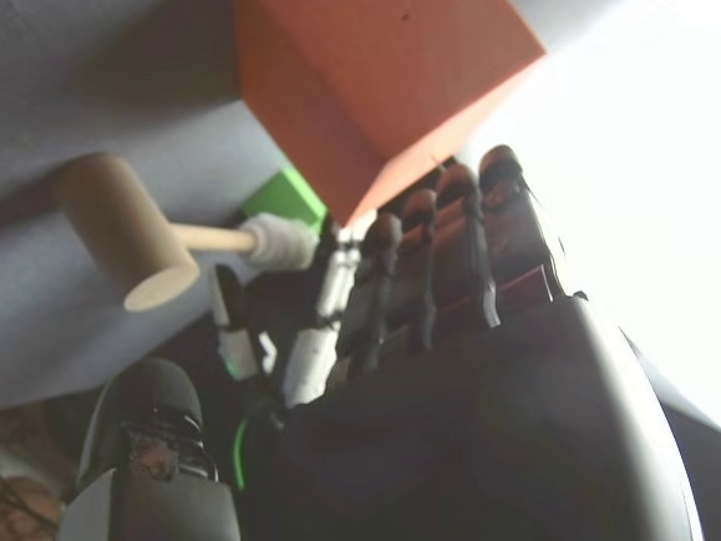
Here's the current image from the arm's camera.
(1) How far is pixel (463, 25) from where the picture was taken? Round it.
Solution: about 18 cm
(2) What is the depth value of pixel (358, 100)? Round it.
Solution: about 17 cm
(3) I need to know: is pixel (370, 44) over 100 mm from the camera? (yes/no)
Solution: yes
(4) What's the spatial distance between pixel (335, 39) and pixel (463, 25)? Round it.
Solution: about 5 cm
